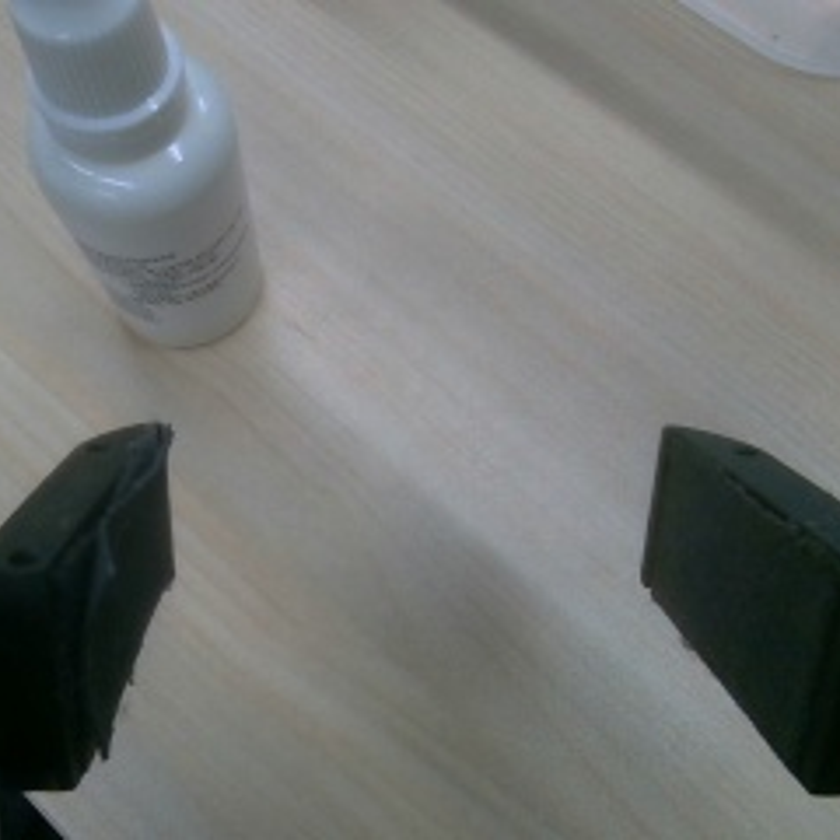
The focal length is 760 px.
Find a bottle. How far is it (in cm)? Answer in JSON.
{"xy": [145, 183], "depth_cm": 10.3}
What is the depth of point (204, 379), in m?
0.15
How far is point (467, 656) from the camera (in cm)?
13.6
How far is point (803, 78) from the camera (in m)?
0.17
